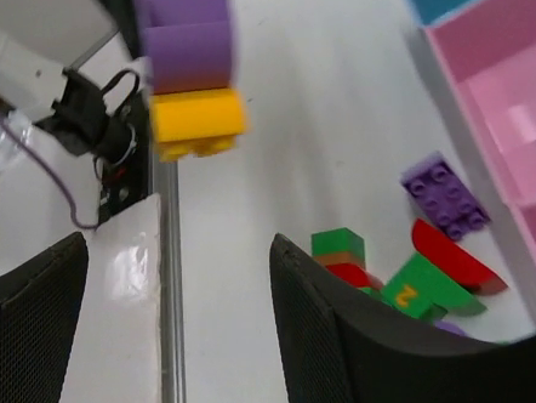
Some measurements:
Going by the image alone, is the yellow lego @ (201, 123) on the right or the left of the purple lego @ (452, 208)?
Left.
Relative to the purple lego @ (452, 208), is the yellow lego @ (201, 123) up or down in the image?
Up.
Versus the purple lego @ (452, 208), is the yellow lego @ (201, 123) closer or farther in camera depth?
Closer.
